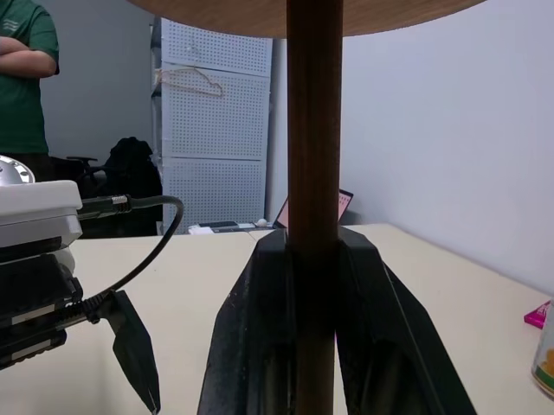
Depth reading at the spot at (139,378)? Tell me briefly.
Maybe 17.3 cm.
how far apart the spot at (349,363) and the spot at (464,245)
Tell me briefly.
Best guess: 70.9 cm.
Report the depth value at the spot at (349,363). Tell me briefly.
7.0 cm.
Straight-line distance, the spot at (139,378) to the spot at (455,262)? Tell me briefly.
About 62.6 cm.
Which one is closer up, the spot at (455,262) or the spot at (319,21)? Answer in a sentence.
The closer one is the spot at (319,21).
what's the real distance the spot at (224,328) to the spot at (324,383)
Tell me briefly.
About 3.7 cm.
